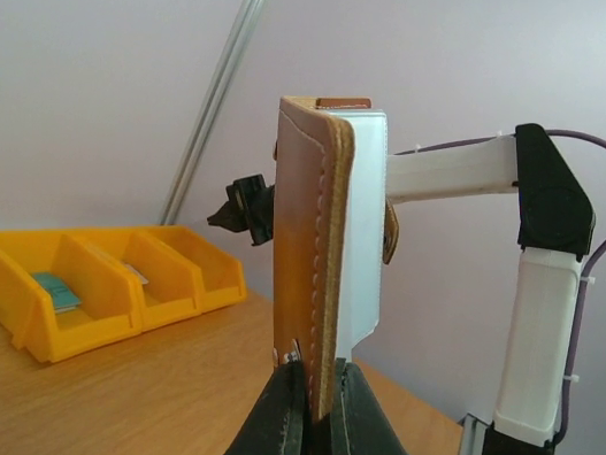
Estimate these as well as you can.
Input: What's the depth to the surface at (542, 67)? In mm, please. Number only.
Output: 703
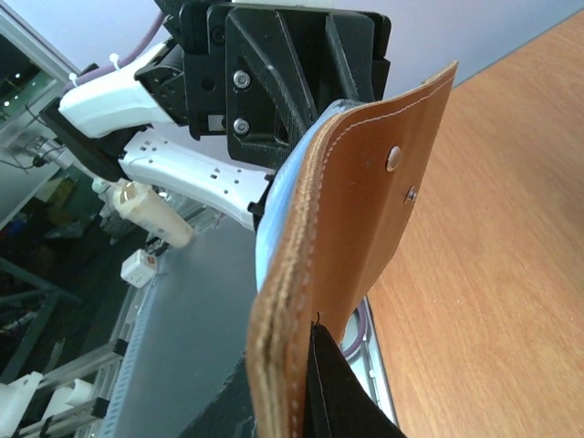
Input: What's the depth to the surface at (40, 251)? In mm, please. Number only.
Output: 3799
